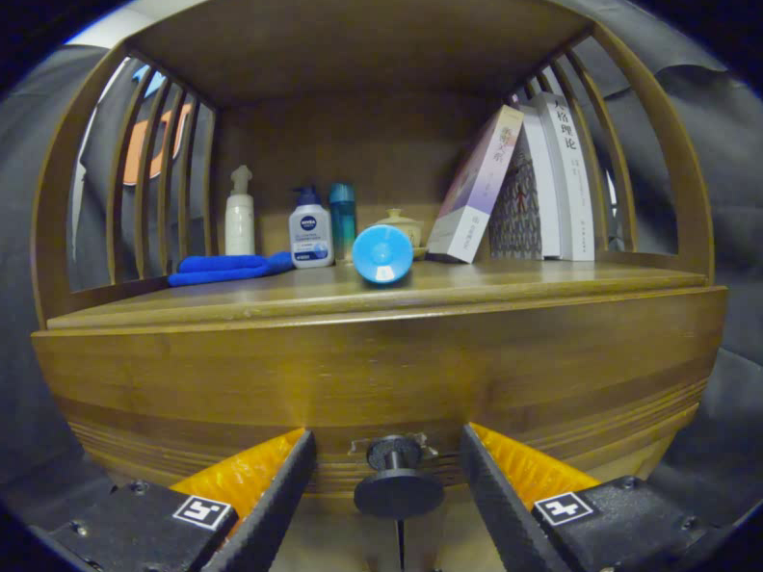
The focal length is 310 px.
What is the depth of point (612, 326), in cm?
13.4
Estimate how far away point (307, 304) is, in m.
0.131
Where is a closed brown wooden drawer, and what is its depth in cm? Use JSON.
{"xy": [378, 383], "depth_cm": 13.3}
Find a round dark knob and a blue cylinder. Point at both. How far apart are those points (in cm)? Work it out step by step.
Round dark knob: at (397, 484), depth ≈ 9.9 cm
Blue cylinder: at (382, 253), depth ≈ 15.2 cm
Gap in the image plane ≈ 10.7 cm
Depth gap = 15.2 - 9.9 = 5.3 cm
Straight-line distance = sqrt(gap in the image plane^2 + depth gap^2) = sqrt(10.7^2 + 5.3^2) = 11.9 cm
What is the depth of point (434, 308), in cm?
13.1
